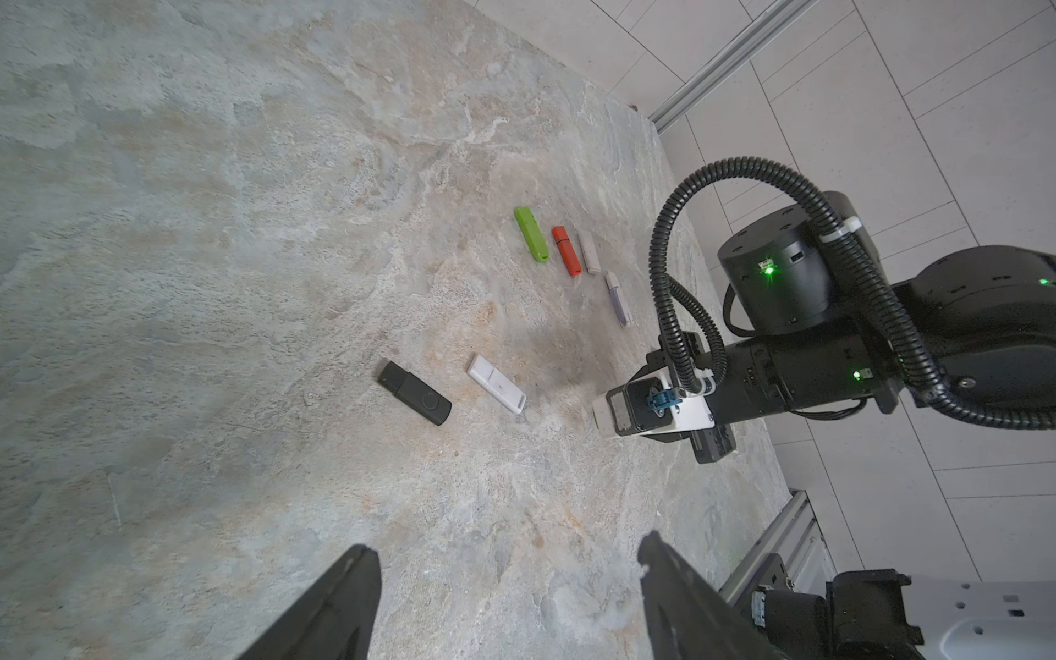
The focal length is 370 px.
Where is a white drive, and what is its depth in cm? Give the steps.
Position in the image: (482, 372)
Opposite edges: (472, 363), (523, 407)
Size in the image = sqrt((523 - 472)^2 + (407 - 363)^2) = 67 px
True size: about 5.5 cm
Distance from the camera = focal length * true size / size in the image = 370 * 5.5 / 67 = 30.4 cm
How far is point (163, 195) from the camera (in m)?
0.20
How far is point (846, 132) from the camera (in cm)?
58.6
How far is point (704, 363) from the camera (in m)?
0.30
